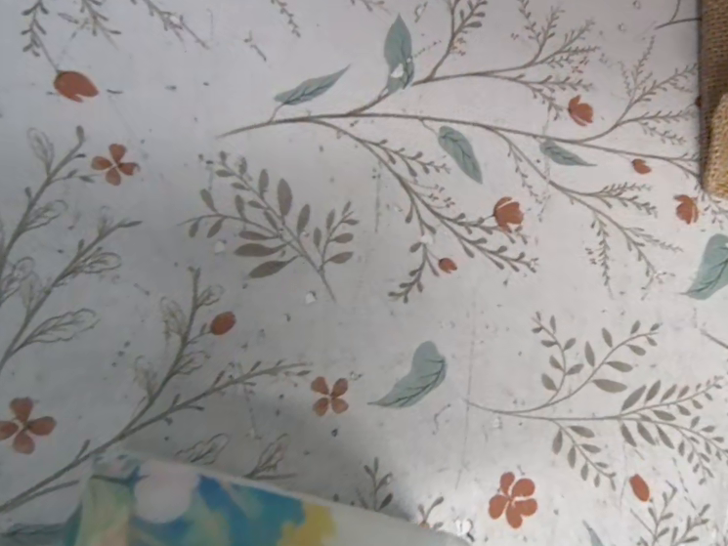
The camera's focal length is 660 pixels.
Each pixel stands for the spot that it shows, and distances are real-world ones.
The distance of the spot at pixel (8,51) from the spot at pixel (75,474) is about 4.7 in.
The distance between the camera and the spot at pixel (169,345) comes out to 8.0 in.
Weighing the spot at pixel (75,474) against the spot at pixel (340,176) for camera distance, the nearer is the spot at pixel (75,474).
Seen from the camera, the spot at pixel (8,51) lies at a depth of 8.6 in.
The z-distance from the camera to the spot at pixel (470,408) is 8.4 in.
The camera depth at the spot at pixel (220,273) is 8.4 in.
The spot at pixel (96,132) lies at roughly 8.5 in from the camera.
